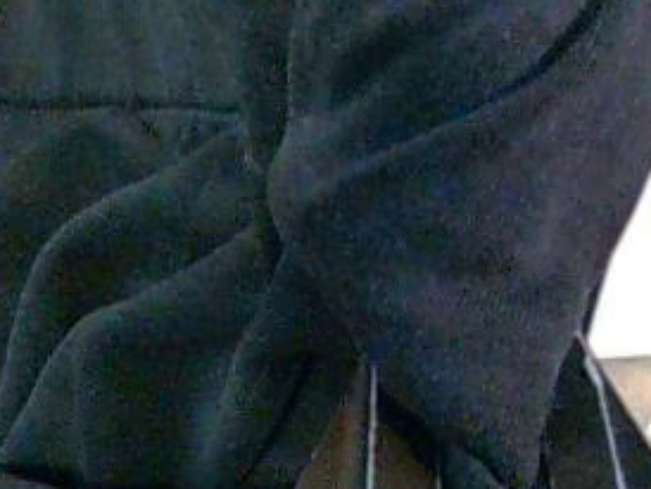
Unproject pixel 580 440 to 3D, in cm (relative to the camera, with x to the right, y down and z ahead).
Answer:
(1.8, 1.4, 6.9)

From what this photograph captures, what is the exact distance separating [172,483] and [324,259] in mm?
50

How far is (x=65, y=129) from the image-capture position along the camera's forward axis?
0.155 meters

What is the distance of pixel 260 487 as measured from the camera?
106 mm

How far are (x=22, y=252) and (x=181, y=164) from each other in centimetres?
3.1

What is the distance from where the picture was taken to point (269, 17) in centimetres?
11.0

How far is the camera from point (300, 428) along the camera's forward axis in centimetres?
10.2

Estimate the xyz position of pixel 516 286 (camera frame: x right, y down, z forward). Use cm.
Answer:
(1.4, 0.3, 6.9)

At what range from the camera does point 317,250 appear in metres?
0.072

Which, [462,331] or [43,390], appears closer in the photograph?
[462,331]

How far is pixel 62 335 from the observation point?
12.9 cm

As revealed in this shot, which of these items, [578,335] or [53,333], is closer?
[578,335]

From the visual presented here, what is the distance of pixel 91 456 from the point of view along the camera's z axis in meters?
0.115

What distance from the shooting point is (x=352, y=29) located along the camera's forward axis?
0.074m

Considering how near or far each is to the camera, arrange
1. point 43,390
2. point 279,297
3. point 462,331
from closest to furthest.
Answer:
1. point 462,331
2. point 279,297
3. point 43,390

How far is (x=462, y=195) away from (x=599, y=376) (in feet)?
0.060

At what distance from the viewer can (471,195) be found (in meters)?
0.069

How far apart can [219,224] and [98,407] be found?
0.029 meters

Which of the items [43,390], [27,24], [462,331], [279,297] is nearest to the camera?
[462,331]

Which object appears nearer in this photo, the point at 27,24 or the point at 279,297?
the point at 279,297

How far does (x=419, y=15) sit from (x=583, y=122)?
1.5 cm

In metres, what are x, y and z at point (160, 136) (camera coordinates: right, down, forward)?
(-0.025, -0.017, 0.149)
